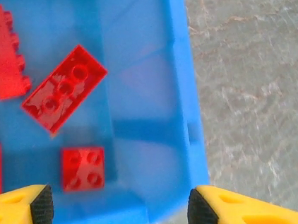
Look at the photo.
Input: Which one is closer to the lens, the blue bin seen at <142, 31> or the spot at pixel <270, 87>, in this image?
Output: the blue bin seen at <142, 31>
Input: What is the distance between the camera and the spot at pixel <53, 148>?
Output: 21.9 centimetres
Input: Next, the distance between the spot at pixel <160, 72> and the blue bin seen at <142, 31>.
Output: 3.3 centimetres
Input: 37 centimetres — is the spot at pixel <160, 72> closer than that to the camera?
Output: yes
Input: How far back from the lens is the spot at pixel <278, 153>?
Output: 32.9 centimetres
